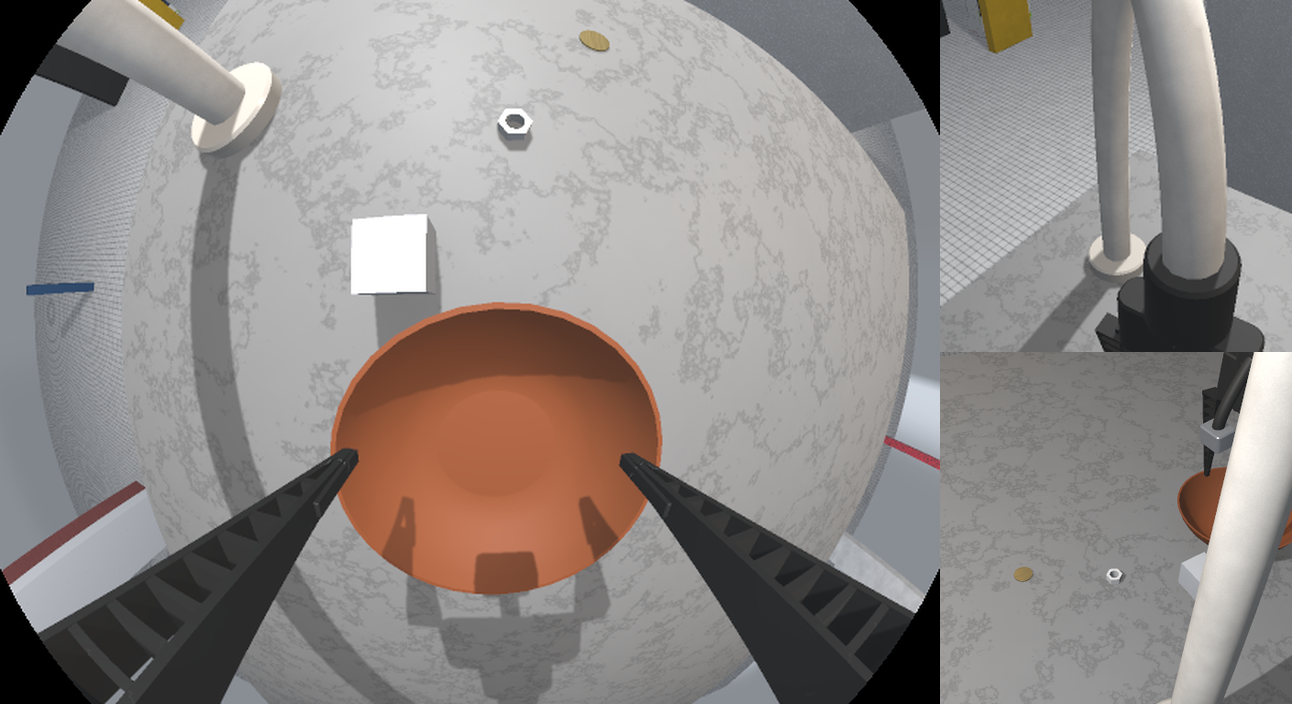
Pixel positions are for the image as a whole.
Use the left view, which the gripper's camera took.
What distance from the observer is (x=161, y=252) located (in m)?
0.19

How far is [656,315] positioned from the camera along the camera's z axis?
19.1 centimetres

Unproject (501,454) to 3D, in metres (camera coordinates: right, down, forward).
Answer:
(0.021, 0.067, 0.203)

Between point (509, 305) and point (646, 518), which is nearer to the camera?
point (509, 305)

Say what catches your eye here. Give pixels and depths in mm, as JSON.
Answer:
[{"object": "coin", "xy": [594, 39], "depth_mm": 156}, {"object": "block", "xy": [394, 256], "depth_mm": 151}, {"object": "nut", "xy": [514, 117], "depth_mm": 169}, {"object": "bowl", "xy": [496, 447], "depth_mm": 202}]

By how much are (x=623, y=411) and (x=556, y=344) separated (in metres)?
0.06

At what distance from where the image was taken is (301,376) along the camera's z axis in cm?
20.2

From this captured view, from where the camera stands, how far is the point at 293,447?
21.0 cm

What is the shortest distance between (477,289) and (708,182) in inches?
7.94

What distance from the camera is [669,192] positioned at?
0.583 ft

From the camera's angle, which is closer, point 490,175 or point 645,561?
point 490,175

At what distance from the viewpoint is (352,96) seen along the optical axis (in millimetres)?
170

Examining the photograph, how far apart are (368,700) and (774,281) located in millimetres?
787

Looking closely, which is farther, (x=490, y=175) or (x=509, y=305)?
(x=490, y=175)

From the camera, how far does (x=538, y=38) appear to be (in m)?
0.16

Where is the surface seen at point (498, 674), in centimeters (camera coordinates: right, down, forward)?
(3.6, 40.5, 25.9)

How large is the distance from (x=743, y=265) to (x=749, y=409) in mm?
123

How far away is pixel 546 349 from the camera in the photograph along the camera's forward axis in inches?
6.85
